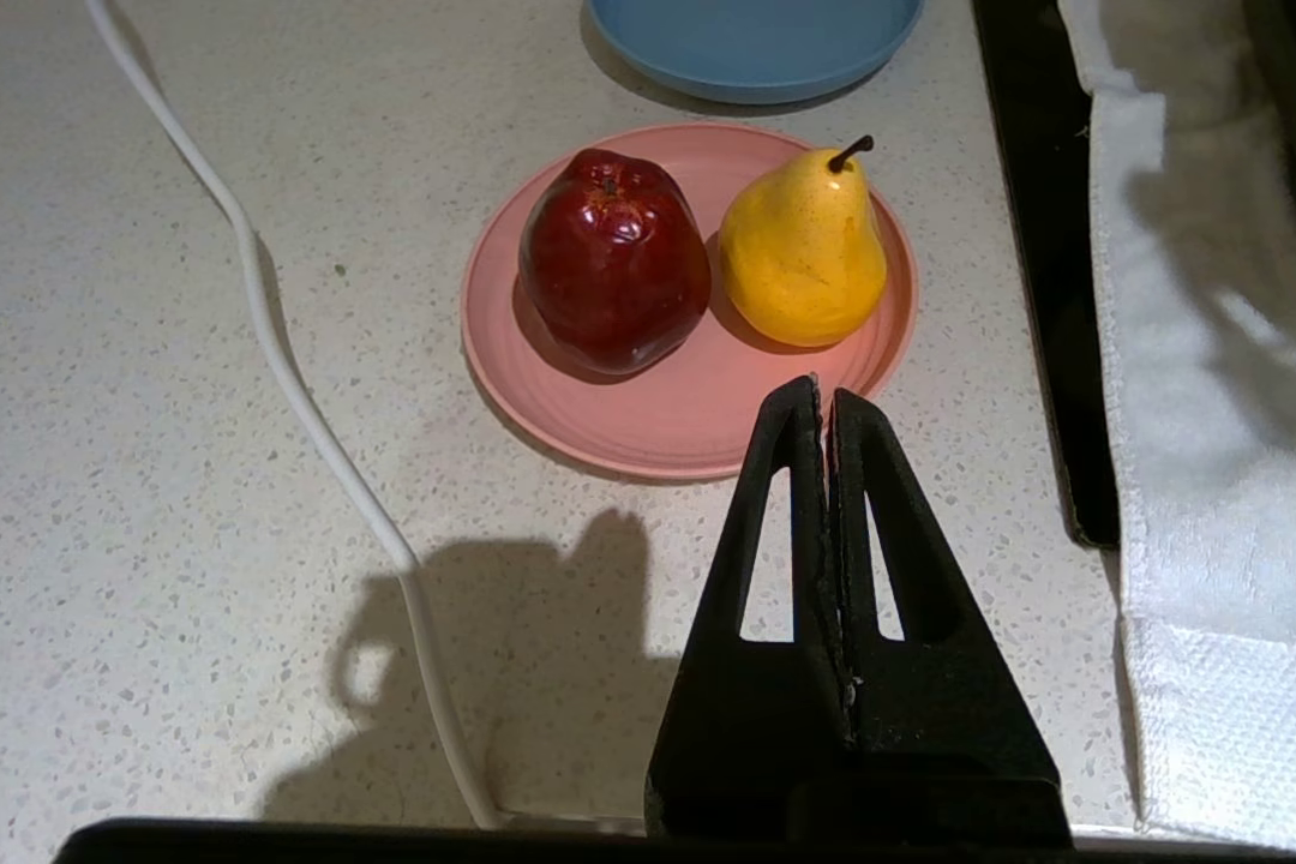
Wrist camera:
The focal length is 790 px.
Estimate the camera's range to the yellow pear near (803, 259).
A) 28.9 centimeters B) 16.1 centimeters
A

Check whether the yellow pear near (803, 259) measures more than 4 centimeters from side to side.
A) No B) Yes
B

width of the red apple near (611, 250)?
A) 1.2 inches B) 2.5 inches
B

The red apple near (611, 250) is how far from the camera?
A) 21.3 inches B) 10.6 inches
B

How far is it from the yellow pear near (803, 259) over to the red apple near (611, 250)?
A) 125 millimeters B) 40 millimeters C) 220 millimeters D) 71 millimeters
D

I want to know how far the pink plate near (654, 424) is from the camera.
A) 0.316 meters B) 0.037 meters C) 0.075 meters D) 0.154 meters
A

